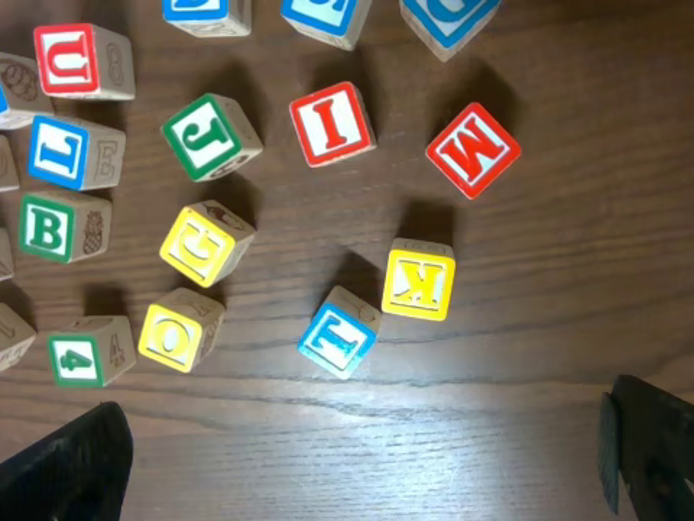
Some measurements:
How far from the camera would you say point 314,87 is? Depth: 23.1 cm.
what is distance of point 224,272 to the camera Estimated at 24.4 cm.
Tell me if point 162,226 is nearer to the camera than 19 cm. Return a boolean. false
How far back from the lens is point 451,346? About 24.9 cm from the camera.
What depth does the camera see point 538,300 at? Estimated at 23.7 cm.
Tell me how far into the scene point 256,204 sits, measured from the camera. 24.9 cm.
